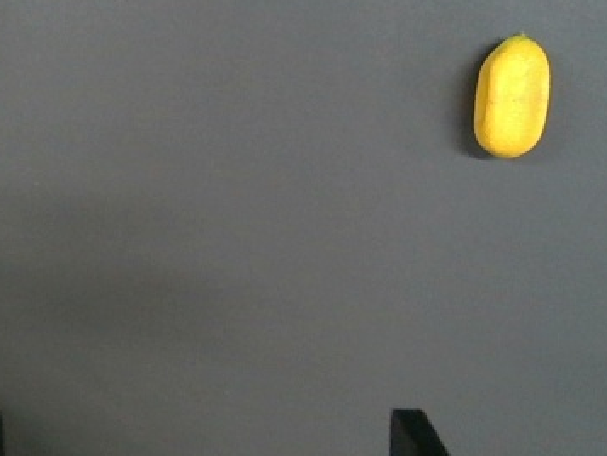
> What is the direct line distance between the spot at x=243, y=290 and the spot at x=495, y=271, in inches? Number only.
8.1
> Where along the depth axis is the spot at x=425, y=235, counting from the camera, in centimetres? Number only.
54.4
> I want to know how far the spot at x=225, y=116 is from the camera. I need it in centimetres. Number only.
51.2
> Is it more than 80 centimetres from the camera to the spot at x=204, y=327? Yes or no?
No.
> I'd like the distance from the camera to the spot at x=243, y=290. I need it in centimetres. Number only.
55.4
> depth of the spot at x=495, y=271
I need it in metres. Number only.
0.554
